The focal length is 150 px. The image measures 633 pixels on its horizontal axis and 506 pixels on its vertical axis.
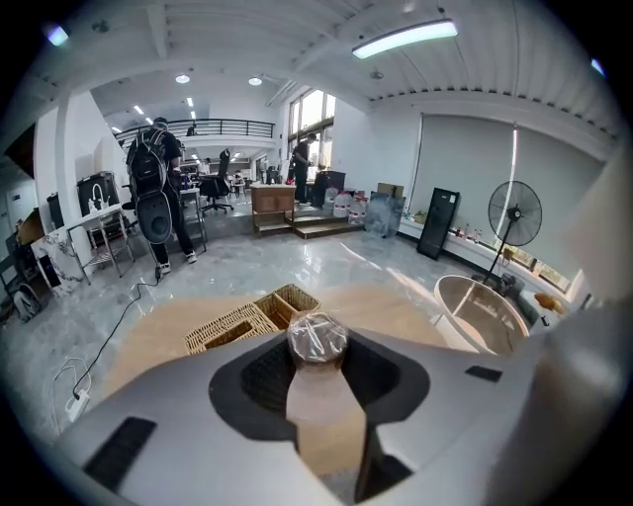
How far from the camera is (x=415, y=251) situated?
7.437 ft

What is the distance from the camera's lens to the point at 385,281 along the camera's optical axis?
1.466 m

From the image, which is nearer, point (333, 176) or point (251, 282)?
point (251, 282)

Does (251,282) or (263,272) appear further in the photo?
(263,272)

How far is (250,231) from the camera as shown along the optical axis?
240.3 centimetres

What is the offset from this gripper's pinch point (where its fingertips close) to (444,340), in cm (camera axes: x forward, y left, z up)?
(24.7, -41.1, -22.7)

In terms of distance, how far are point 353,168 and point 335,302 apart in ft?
12.734

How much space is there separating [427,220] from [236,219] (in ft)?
9.934

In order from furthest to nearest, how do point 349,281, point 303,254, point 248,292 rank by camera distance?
point 303,254, point 349,281, point 248,292

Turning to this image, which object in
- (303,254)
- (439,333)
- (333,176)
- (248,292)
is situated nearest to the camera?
(439,333)

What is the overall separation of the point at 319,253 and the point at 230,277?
1079 mm

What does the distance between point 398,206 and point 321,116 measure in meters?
4.499

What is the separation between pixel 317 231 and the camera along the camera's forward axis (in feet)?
7.875

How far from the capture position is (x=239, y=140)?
18.494 feet

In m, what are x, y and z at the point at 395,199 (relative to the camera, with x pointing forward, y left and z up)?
(2.419, -1.423, 1.003)

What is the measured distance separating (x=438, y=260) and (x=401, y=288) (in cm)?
135.4

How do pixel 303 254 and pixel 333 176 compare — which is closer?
pixel 303 254

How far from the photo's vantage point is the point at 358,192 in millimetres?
3314

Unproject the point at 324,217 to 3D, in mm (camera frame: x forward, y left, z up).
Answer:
(2873, -172, 722)

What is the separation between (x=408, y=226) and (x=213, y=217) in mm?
3589

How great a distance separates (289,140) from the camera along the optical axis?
19.602ft

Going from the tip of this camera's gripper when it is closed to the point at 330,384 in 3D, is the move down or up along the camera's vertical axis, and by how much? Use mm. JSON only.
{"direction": "down", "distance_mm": 238}

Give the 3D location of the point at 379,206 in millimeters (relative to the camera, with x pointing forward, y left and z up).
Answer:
(2631, -1196, 923)

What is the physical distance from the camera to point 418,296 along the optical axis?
124.8 cm

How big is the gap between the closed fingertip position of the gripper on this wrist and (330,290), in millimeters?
470

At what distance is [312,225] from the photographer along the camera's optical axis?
8.696ft

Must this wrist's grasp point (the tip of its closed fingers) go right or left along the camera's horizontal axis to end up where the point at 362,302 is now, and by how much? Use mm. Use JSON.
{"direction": "right", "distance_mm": 161}
